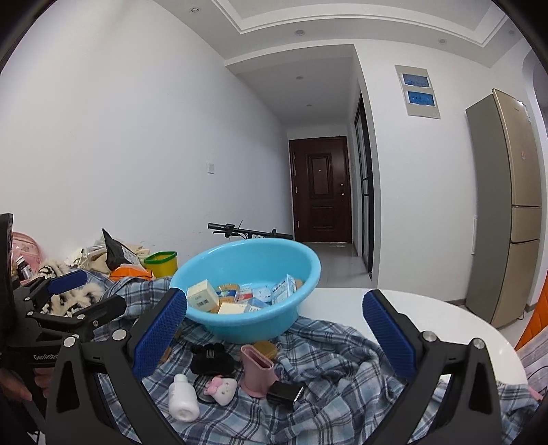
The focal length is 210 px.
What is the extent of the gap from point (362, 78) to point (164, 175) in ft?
5.644

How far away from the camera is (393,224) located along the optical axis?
1435 millimetres

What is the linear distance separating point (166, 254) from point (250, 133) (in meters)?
1.923

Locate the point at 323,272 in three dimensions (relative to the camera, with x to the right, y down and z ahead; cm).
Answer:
(68.4, 58.2, 274.9)

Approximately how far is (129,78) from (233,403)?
131.8 centimetres

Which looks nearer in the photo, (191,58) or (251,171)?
(191,58)

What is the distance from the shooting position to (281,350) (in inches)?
12.94

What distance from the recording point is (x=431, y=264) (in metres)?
1.368

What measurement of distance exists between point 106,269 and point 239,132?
73.08 inches

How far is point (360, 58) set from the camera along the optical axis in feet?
4.060

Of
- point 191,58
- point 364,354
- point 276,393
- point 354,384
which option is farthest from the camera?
point 191,58

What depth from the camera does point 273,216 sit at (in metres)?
3.109

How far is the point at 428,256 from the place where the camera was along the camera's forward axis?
137.0cm

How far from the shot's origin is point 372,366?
0.203 meters

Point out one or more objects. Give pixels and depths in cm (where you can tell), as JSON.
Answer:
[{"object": "white bottle", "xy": [183, 399], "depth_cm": 18.0}, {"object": "black hair tie", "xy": [211, 359]}, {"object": "small black box", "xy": [286, 394], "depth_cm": 20.6}, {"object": "pink cup", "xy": [259, 371], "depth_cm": 23.1}, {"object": "pink plush bunny", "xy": [223, 390], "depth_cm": 21.8}, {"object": "light blue basin", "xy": [240, 329]}]

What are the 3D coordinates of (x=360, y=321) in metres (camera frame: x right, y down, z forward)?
(0.195, 0.205, 0.410)

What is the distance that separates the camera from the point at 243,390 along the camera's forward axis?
0.774 ft

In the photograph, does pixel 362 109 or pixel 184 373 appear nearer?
pixel 184 373
